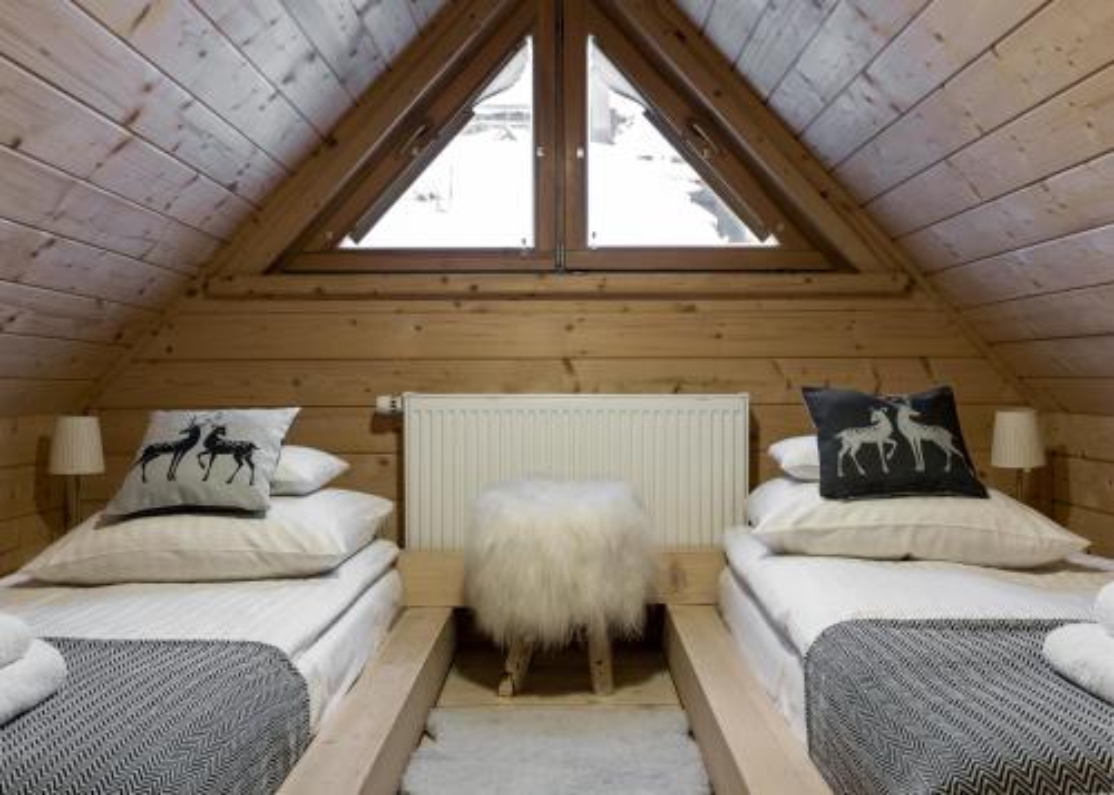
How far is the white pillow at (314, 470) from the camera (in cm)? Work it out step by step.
Opposite edges: (275, 469), (348, 469)
Actual size ≈ 21.1 cm
Apparent size = 348 - 275 = 73 px
Focal length ≈ 960 px
Depth = focal length · actual size / apparent size = 960 · 21.1 / 73 = 277.5 cm
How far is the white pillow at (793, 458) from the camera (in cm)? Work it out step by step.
Opposite edges: (768, 454), (819, 454)
Actual size ≈ 15.0 cm
Apparent size = 819 - 768 = 51 px
Depth = focal length · actual size / apparent size = 960 · 15.0 / 51 = 282.4 cm
